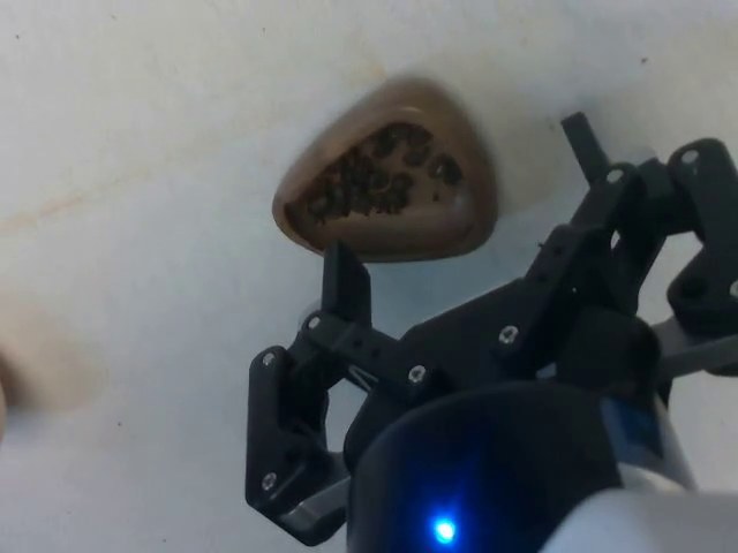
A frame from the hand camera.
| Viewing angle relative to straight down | 42° |
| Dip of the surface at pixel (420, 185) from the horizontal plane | 3° |
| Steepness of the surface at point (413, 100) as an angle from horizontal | 84° |
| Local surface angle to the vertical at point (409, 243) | 27° |
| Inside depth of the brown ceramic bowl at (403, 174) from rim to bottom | 2 centimeters |
